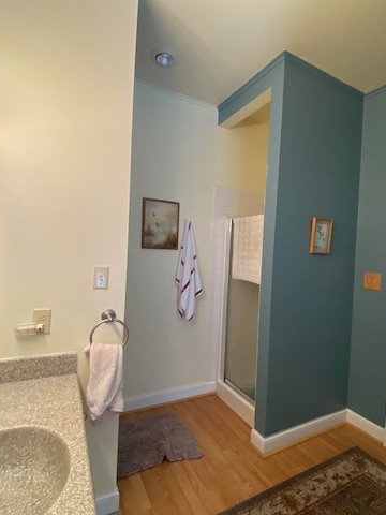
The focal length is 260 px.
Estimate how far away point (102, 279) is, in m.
1.318
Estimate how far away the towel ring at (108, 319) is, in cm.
131.9
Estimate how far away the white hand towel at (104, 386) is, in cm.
126.8
